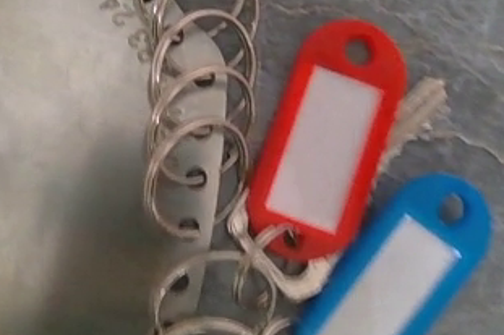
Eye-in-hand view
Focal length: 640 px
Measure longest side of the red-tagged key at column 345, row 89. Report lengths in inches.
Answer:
around 1.9 in
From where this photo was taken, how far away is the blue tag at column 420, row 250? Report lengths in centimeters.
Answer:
around 12.2 cm
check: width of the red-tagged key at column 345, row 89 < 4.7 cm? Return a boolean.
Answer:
true
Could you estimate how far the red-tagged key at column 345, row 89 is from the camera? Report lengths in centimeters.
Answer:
around 12.5 cm
